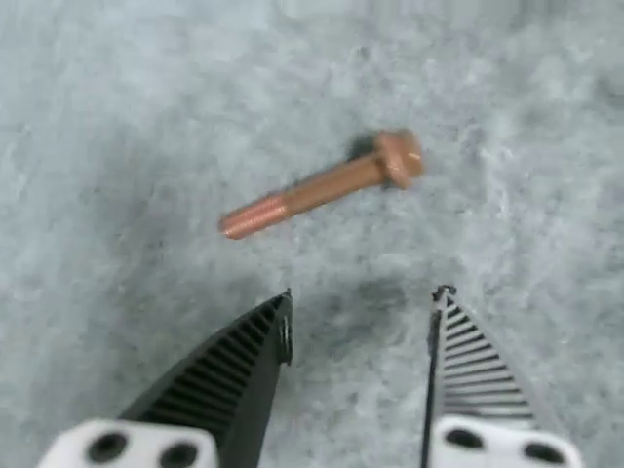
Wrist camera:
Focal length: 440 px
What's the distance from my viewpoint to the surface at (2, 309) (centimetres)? roughly 21.3 cm
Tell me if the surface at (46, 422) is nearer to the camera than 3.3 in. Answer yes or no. no
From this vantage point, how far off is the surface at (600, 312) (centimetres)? roughly 13.2 cm
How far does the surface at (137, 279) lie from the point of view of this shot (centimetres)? roughly 18.5 cm
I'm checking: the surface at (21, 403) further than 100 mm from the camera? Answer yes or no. yes
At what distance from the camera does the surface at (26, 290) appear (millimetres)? roughly 208 mm
